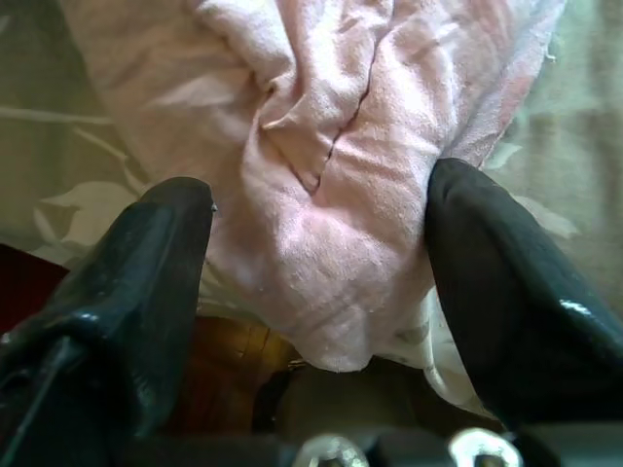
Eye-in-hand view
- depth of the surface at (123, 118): 11.4 cm
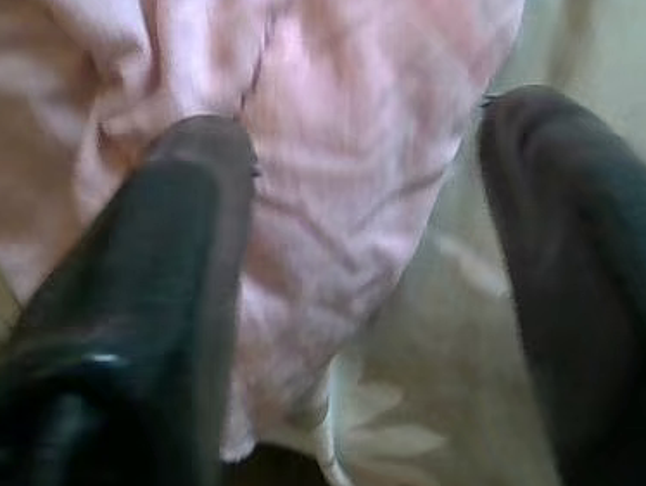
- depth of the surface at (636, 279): 6.1 cm
